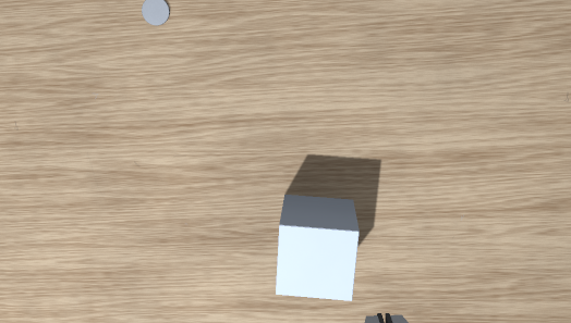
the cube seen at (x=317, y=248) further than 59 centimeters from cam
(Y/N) N
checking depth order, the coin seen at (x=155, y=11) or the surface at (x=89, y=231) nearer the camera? The closer one is the coin seen at (x=155, y=11).
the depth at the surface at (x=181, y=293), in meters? Approximately 0.364 meters.
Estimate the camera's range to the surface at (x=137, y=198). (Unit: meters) Its depth is about 0.341 meters.
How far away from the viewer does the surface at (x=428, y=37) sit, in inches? It's 11.5 inches away.
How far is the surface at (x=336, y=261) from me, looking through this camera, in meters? It's about 0.291 meters away.
